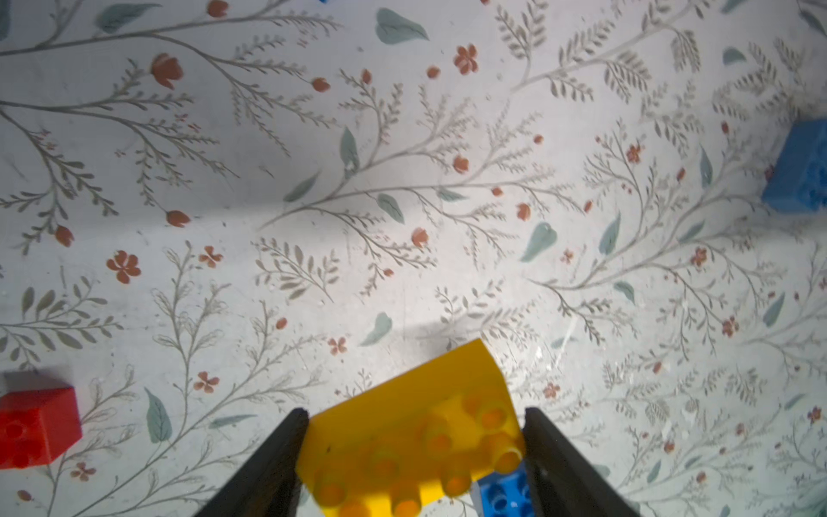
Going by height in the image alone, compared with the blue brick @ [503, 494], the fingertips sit higher.
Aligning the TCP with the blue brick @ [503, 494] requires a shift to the right.
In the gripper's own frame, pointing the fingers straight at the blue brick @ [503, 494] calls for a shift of 1.7in to the right and 2.8in down.
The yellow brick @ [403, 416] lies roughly 0.6in from the fingertips.
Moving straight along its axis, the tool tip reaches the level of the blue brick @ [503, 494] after 0.6in.
